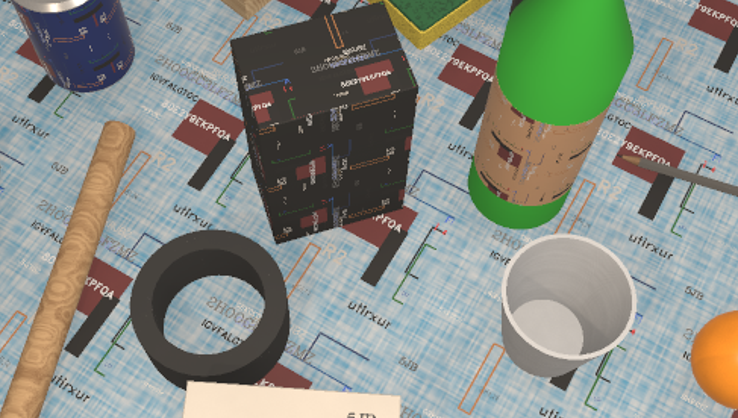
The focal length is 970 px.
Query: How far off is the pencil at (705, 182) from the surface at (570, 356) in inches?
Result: 8.8 in
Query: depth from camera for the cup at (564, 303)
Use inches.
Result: 27.5 in
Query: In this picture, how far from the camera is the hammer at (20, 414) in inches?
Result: 24.9 in
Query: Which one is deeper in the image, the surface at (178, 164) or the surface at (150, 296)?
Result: the surface at (178, 164)
